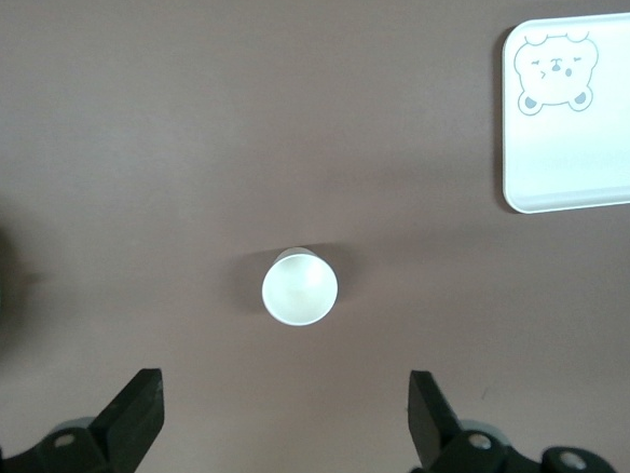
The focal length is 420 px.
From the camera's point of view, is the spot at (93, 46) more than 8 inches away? yes
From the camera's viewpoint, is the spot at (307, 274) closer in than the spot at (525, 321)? yes
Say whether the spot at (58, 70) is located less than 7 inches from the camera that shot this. no
